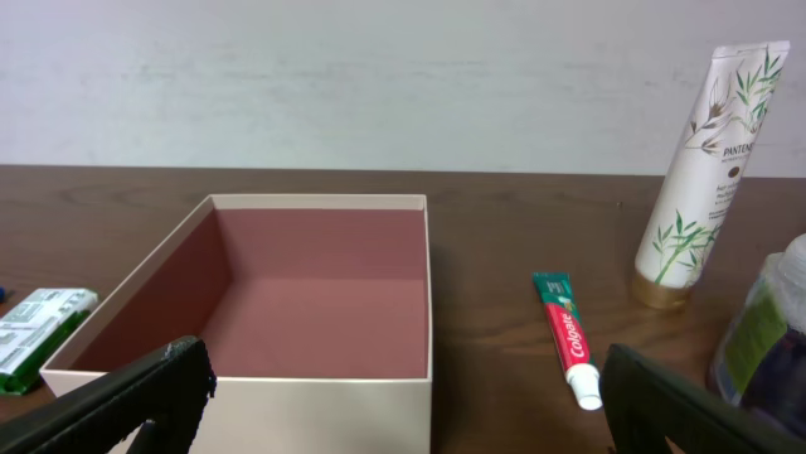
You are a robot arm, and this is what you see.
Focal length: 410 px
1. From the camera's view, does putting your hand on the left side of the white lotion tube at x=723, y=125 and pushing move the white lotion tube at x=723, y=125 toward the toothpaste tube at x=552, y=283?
No
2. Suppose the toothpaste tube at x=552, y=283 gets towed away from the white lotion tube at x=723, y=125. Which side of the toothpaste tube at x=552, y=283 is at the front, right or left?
Left
